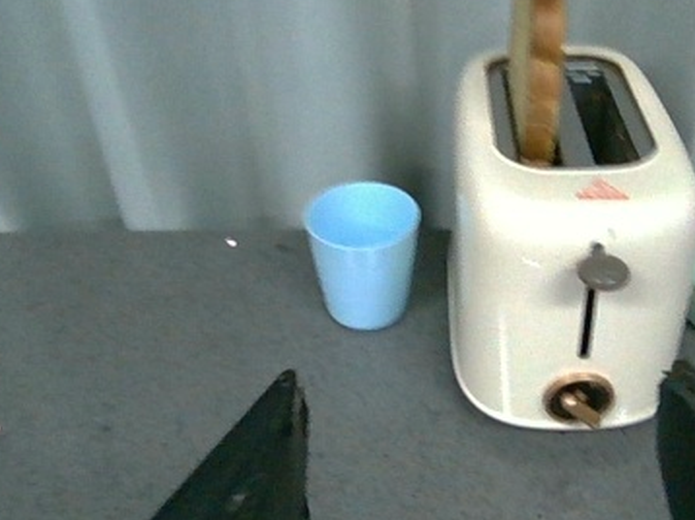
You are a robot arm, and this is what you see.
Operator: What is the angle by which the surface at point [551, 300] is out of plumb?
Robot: 1°
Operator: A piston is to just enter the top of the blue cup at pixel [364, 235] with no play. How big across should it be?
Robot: 3.0 inches
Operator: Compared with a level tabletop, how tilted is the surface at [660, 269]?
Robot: 86°
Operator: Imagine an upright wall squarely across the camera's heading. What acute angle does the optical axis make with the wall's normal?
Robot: 37°
